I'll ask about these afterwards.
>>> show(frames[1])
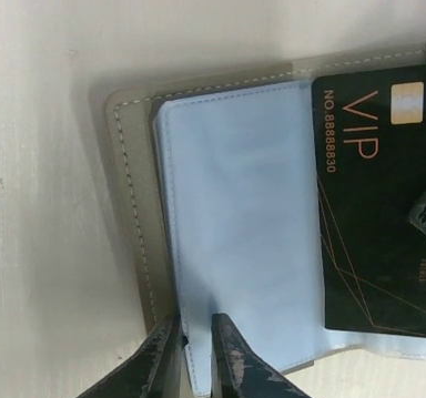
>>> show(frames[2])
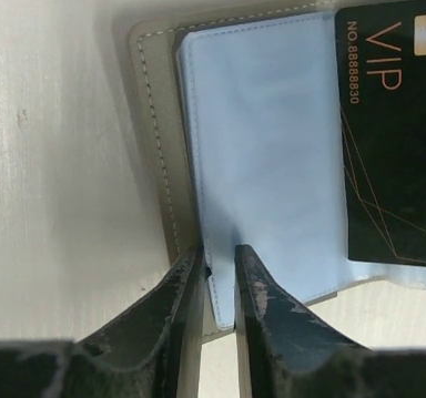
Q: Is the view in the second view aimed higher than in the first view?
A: no
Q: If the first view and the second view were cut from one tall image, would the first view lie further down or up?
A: up
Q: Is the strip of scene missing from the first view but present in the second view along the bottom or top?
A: bottom
